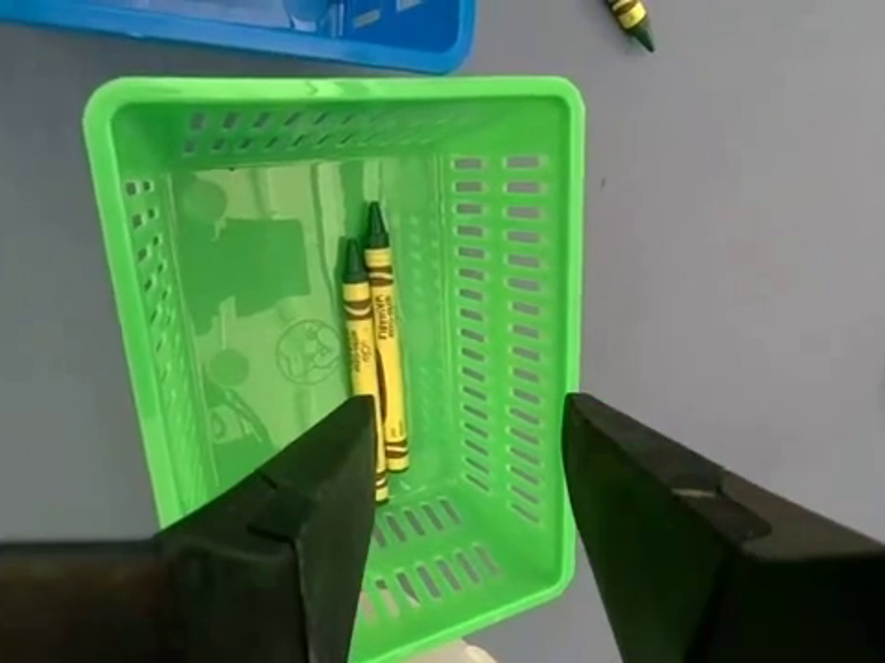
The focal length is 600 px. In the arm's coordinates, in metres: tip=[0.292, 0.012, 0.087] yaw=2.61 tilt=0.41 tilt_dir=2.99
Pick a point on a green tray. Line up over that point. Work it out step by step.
Green tray: at (334, 91)
Spot straight below the gripper: (341, 332)
Error right in the image ≈ -0.014 m
Error up in the image ≈ 0.064 m
Image right, in the arm's axes = (cos(yaw), sin(yaw)) = (cos(2.61), sin(2.61)) = (-0.862, 0.507)
Image up, in the arm's axes = (-sin(yaw), cos(yaw)) = (-0.507, -0.862)
Move = error right × image right + error up × image up = -0.014 × (-0.862, 0.507) + 0.064 × (-0.507, -0.862) = (-0.020, -0.062) m
Target = tip + move = (0.292, 0.012) + (-0.020, -0.062) = (0.272, -0.050) m
Distance to move = √((-0.020)² + (-0.062)²) = 0.065 m
Lined up before the move (within 0.02 m)? 0.065 ≥ 0.02, so no
